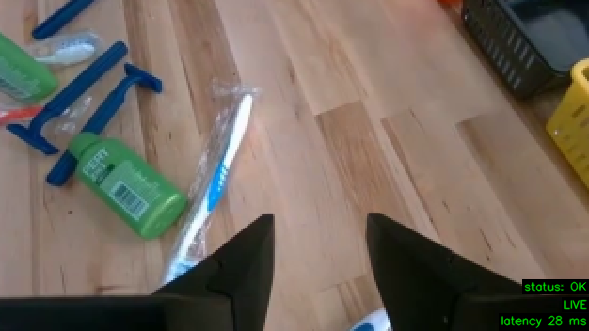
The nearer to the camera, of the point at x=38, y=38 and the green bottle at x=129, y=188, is the green bottle at x=129, y=188.
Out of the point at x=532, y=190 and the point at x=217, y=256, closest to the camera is the point at x=217, y=256.
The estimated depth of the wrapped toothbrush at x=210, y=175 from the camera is 23 cm.
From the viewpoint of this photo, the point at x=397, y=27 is 27 cm away.
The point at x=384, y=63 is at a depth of 25 cm.
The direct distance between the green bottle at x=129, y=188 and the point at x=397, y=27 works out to 24 cm.
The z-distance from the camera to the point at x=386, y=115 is 24 cm.
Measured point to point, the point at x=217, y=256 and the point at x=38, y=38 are 36 cm apart.
